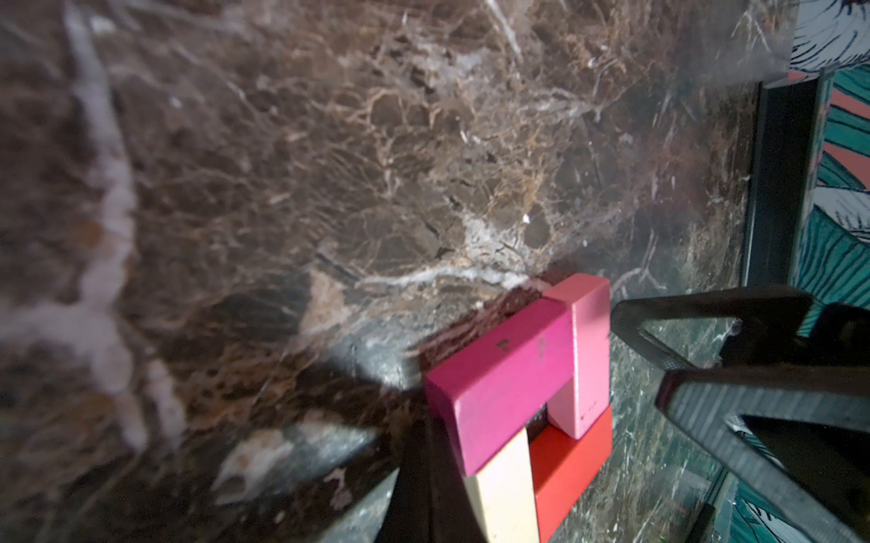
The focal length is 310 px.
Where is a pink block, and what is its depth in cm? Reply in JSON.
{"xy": [494, 383], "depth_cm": 9.4}
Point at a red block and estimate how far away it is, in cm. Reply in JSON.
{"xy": [566, 460], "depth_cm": 12.8}
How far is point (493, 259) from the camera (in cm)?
10.8
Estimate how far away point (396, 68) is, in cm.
7.8
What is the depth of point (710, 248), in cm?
27.1
